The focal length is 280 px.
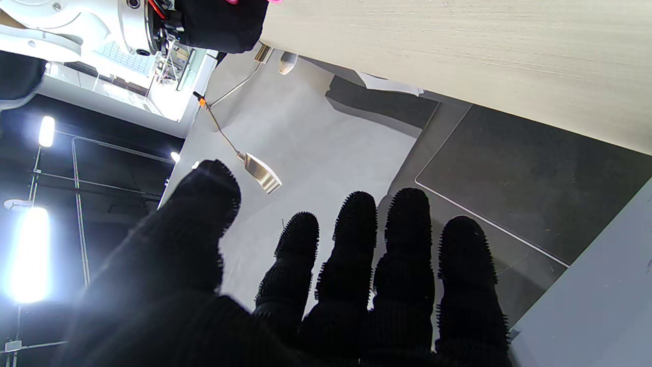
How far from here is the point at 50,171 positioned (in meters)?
3.802

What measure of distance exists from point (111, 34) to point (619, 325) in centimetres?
50.6

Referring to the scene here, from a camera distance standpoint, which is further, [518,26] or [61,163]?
[61,163]

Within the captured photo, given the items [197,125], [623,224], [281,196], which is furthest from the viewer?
[197,125]

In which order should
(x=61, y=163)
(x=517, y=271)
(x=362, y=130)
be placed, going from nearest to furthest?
(x=517, y=271), (x=362, y=130), (x=61, y=163)

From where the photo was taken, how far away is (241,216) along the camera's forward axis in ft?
2.946

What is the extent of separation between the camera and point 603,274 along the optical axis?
0.216 m

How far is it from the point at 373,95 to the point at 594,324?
0.616m

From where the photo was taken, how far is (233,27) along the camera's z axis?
31.7 cm

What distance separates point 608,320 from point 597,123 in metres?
0.219

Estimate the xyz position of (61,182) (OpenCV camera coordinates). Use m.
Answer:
(-3.530, -0.111, 3.771)

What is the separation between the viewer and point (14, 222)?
2817 millimetres

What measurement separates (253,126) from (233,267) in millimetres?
451

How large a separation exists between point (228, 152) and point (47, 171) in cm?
441.1

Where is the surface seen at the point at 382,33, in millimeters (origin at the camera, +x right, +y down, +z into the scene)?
(84, -206, 364)

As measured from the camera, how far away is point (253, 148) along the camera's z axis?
3.051 feet

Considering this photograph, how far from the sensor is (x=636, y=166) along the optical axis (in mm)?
350

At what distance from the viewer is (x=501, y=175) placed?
1.462ft

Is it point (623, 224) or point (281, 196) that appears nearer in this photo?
point (623, 224)

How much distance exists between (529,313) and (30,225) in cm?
396.5

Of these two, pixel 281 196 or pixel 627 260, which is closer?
pixel 627 260

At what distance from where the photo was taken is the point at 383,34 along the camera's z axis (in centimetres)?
36.7

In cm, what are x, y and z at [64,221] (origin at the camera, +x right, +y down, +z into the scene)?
(-303.1, 37.2, 328.4)
